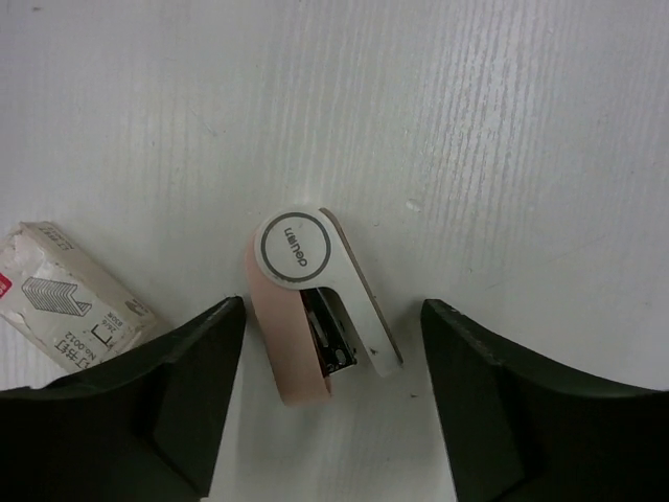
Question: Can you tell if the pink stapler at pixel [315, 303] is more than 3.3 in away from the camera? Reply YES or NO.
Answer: YES

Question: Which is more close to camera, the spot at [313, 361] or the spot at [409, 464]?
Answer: The spot at [313, 361], I think.

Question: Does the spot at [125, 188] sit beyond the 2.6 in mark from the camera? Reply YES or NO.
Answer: YES

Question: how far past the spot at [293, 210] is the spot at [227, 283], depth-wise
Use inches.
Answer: 1.1 in.

